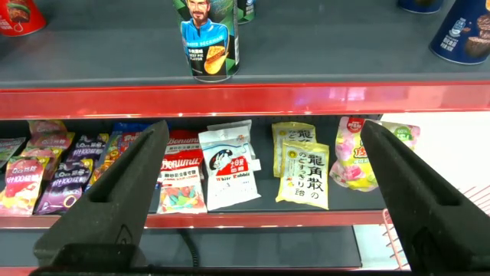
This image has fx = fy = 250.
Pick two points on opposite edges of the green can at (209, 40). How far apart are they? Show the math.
True size ≈ 5.9 cm
Edges: (183, 41), (237, 39)
Apparent size = √((237 − 183)² + (41 − 39)²) = 54 px
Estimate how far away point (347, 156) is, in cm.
61.9
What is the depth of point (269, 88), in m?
0.308
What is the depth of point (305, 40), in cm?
37.0
